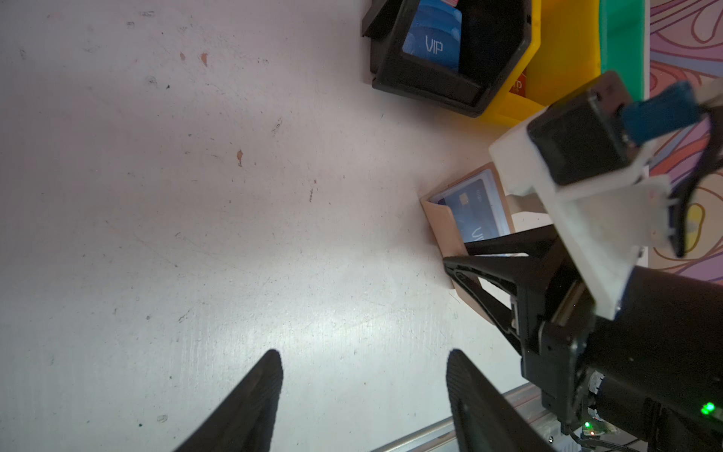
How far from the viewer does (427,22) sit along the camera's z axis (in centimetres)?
23.3

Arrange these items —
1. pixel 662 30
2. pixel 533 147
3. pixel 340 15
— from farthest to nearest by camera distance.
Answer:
pixel 662 30
pixel 340 15
pixel 533 147

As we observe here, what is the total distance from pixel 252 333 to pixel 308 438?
0.097m

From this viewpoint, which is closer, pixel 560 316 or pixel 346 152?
pixel 560 316

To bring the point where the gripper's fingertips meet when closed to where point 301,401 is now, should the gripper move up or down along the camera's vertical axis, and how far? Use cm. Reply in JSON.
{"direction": "down", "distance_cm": 8.2}

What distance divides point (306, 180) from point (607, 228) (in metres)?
0.185

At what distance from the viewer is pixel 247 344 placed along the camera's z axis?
7.22 inches

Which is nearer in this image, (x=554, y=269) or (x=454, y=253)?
(x=554, y=269)

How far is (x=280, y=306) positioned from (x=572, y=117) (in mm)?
200

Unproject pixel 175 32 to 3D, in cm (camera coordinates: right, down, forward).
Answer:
(-12.2, -11.5, 16.4)

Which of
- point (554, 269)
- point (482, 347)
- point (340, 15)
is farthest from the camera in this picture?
point (482, 347)

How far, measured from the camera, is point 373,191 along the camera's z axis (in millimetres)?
230

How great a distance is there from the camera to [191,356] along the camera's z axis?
0.168 m

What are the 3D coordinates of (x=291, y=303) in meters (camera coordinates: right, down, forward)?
(-0.056, 0.059, 0.198)

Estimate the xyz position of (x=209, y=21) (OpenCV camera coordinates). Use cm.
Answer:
(-10.5, -12.8, 17.2)

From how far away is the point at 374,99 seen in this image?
230 millimetres

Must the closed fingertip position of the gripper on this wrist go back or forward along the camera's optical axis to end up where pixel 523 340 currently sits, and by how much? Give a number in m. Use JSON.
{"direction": "forward", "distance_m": 0.053}

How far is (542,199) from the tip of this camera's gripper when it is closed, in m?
0.107

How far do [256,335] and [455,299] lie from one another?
20.2 cm

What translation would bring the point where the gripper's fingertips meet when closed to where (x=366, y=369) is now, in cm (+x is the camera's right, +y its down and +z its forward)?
(0.3, 7.3, 13.4)

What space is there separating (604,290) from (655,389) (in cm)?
4.6

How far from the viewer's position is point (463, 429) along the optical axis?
81 millimetres

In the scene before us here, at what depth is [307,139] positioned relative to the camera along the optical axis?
20.2cm

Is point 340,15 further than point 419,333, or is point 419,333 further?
point 419,333

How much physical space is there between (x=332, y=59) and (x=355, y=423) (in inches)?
11.64

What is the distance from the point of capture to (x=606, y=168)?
97 mm

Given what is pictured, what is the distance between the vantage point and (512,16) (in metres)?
0.215
